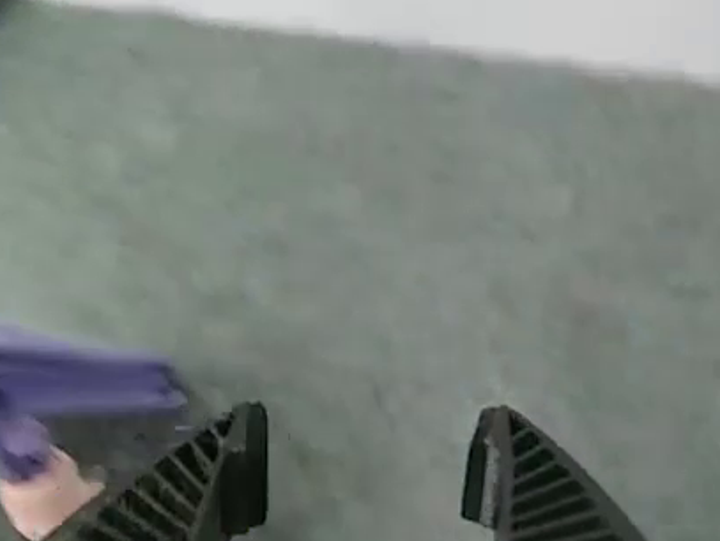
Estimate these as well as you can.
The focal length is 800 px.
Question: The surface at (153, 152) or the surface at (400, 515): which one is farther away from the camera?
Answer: the surface at (153, 152)

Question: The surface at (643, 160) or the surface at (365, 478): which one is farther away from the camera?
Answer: the surface at (643, 160)

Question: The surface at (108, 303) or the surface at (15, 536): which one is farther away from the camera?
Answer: the surface at (108, 303)

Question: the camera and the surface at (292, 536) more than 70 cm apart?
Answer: no

